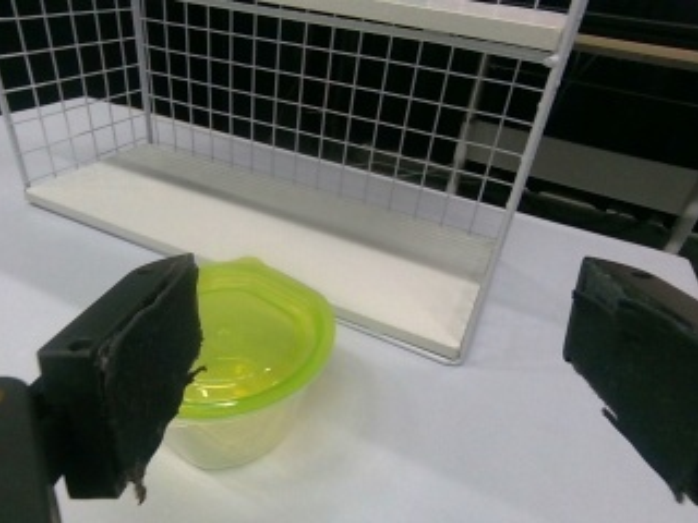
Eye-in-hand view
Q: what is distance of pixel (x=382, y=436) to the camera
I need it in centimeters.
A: roughly 25.7 cm
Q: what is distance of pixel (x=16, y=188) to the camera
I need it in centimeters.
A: roughly 43.3 cm
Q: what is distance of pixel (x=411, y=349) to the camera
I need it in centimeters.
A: roughly 31.4 cm
